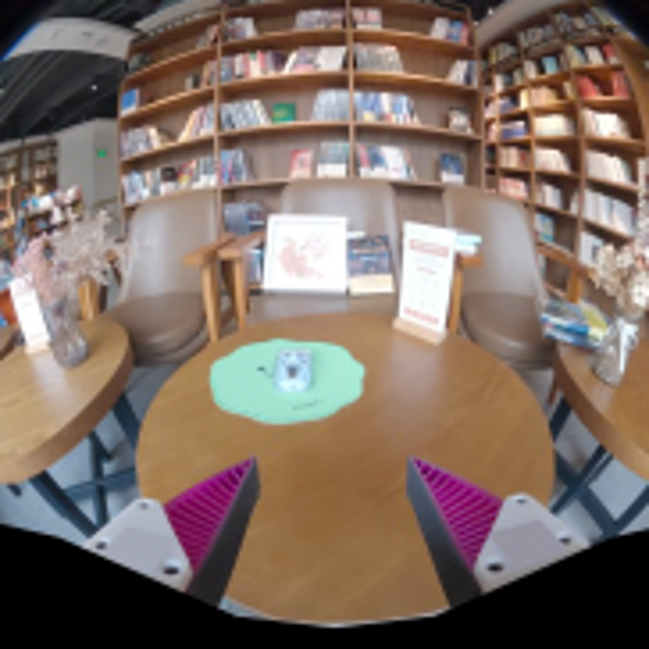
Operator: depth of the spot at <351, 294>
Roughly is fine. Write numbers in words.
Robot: One hundred seven centimetres
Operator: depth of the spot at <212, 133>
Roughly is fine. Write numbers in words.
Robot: One hundred seventy-one centimetres
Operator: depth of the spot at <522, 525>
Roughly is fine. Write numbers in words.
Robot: Seven centimetres
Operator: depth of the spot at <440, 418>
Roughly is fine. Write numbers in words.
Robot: Forty centimetres
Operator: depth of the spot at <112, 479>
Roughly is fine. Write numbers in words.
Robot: Sixty-eight centimetres
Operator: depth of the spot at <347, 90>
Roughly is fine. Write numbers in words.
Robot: One hundred seventy-four centimetres
